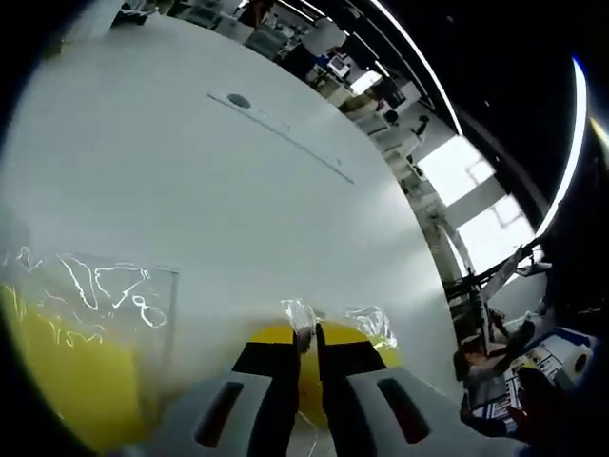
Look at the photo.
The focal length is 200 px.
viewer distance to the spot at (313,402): 4 inches
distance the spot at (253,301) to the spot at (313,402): 3 inches
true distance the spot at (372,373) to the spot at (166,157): 7 inches
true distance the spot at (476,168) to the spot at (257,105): 215 inches
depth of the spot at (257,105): 11 inches
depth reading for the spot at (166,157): 5 inches
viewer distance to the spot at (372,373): 2 inches
